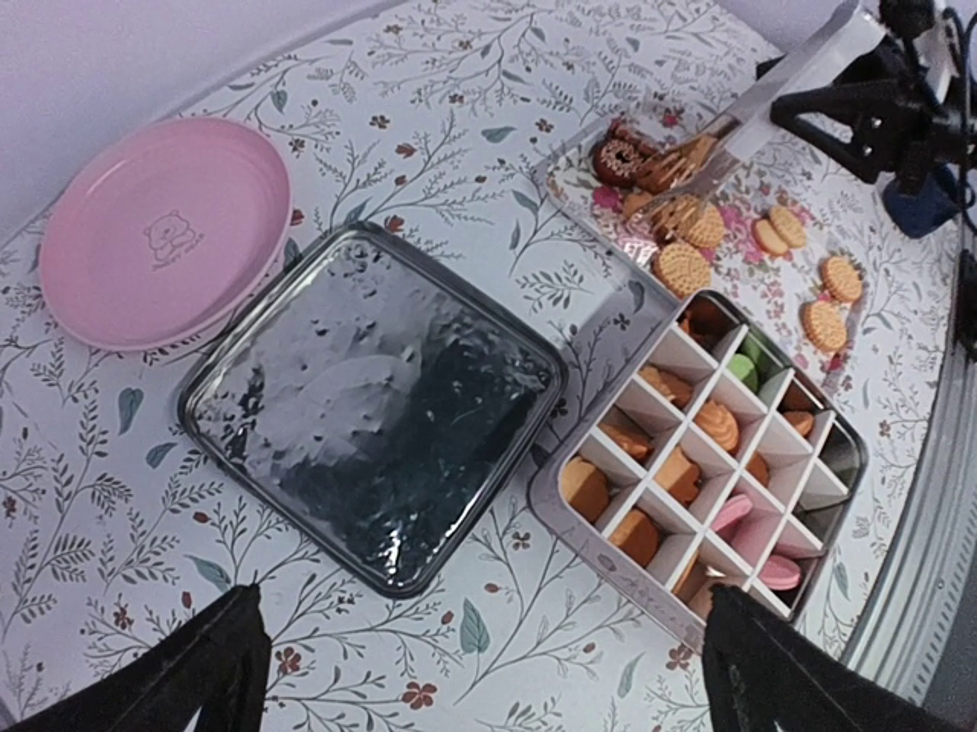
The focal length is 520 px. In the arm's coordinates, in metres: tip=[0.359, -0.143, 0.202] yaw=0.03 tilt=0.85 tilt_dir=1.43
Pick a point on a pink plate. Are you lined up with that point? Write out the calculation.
Pink plate: pixel (168, 229)
Going straight down, the gripper lands at: (424, 581)
Offset right in the picture ≈ -0.195 m
Offset up in the picture ≈ 0.222 m
Picture right, in the arm's axes = (cos(yaw), sin(yaw)) = (cos(0.03), sin(0.03)) = (1.000, 0.030)
Picture up, in the arm's axes = (-sin(yaw), cos(yaw)) = (-0.030, 1.000)
Move = offset right × picture right + offset up × picture up = -0.195 × (1.000, 0.030) + 0.222 × (-0.030, 1.000) = (-0.202, 0.216) m
New position = tip + move = (0.359, -0.143) + (-0.202, 0.216) = (0.157, 0.073) m
Length of the move = √((-0.202)² + 0.216²) = 0.296 m
Lined up (within 0.02 m)? 0.296 ≥ 0.02, so no
